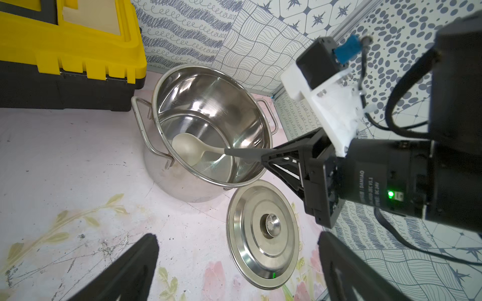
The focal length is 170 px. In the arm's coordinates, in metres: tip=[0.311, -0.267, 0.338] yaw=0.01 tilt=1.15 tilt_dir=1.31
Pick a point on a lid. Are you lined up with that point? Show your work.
Lid: pixel (261, 228)
Going straight down, the gripper lands at: (150, 262)
Offset right in the picture ~ 0.266 m
Offset up in the picture ~ 0.079 m
Picture right, in the arm's axes = (cos(yaw), sin(yaw)) = (cos(0.01), sin(0.01)) = (1.000, 0.010)
Picture up, in the arm's axes = (-sin(yaw), cos(yaw)) = (-0.010, 1.000)
Move = offset right * picture right + offset up * picture up = 0.266 * (1.000, 0.010) + 0.079 * (-0.010, 1.000) = (0.265, 0.082) m
New position = tip + move = (0.311, -0.267) + (0.265, 0.082) = (0.576, -0.185) m
Length of the move = sqrt(0.265**2 + 0.082**2) = 0.277 m
Lined up (within 0.02 m)? 0.277 >= 0.02, so no
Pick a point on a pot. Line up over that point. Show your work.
Pot: pixel (201, 104)
Going straight down, the gripper lands at: (150, 262)
Offset right in the picture ~ 0.030 m
Offset up in the picture ~ 0.354 m
Picture right, in the arm's axes = (cos(yaw), sin(yaw)) = (cos(0.01), sin(0.01)) = (1.000, 0.010)
Picture up, in the arm's axes = (-sin(yaw), cos(yaw)) = (-0.010, 1.000)
Move = offset right * picture right + offset up * picture up = 0.030 * (1.000, 0.010) + 0.354 * (-0.010, 1.000) = (0.026, 0.354) m
New position = tip + move = (0.311, -0.267) + (0.026, 0.354) = (0.337, 0.087) m
Length of the move = sqrt(0.026**2 + 0.354**2) = 0.355 m
Already lined up (within 0.02 m)? 0.355 >= 0.02, so no
